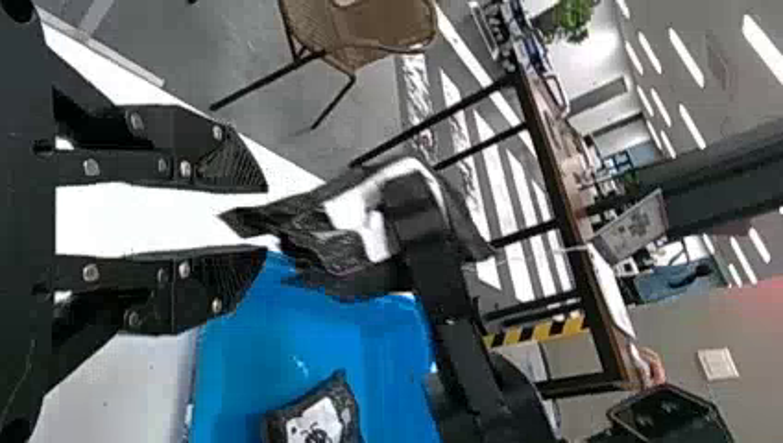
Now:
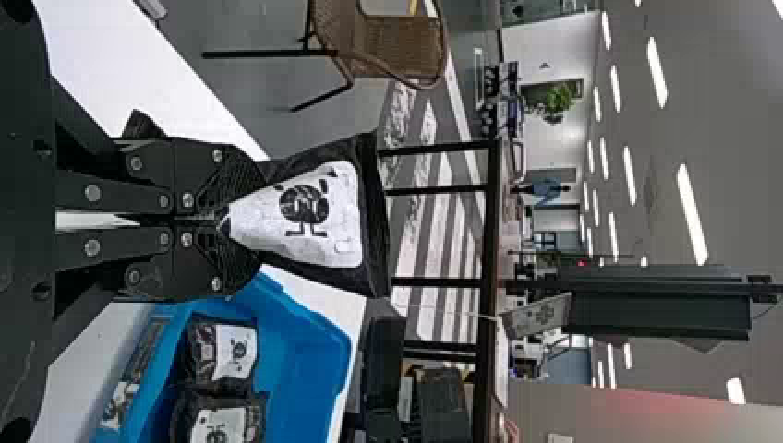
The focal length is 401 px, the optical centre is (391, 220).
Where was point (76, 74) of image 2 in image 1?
hidden
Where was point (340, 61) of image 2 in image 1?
[332, 58]
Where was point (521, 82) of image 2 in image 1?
[530, 14]
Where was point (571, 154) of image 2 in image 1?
[611, 64]
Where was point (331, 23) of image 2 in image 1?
[310, 25]
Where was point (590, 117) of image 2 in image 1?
[616, 17]
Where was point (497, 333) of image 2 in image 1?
[593, 260]
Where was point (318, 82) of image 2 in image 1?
[324, 89]
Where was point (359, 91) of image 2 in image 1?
[369, 87]
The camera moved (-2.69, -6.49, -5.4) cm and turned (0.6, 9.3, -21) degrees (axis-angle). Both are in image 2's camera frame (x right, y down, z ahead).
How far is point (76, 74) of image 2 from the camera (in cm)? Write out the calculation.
Match in image 1: hidden, so can't triangulate
Depth ≈ 32.5 cm
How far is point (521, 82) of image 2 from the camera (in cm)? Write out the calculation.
Match in image 1: (530, 14)
Lens distortion: small
Corrected for the turn = (530, 14) rotated by (-0.6, -9.3, 21) degrees = (520, 78)
Disparity in y = 78 - 82 = -4 px, too small to triangulate
Depth ≈ 760.3 cm
